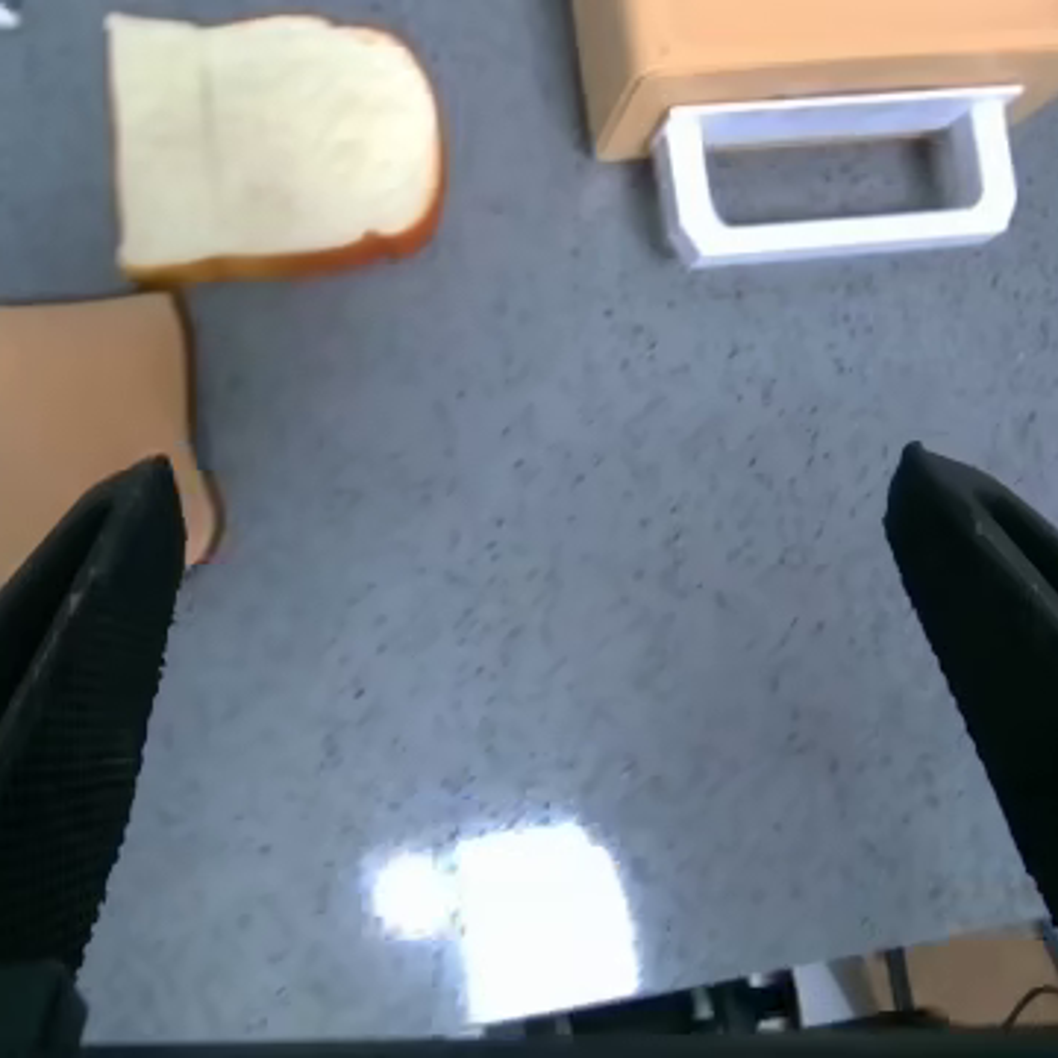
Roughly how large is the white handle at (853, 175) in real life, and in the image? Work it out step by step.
Physical size ≈ 14.9 cm
Endpoints: (661, 189), (1010, 165)
Apparent size = √((1010 - 661)² + (189 - 165)²) = 350 px
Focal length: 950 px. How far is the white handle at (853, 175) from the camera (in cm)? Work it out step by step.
Depth = focal length · physical size / apparent size = 950 · 14.9 / 350 = 40.4 cm
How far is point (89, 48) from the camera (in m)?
0.399
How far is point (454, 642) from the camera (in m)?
0.393
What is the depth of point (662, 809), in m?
0.396
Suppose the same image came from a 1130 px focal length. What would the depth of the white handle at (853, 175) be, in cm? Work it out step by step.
Depth = focal length · physical size / apparent size = 1130 · 14.9 / 350 = 48.1 cm
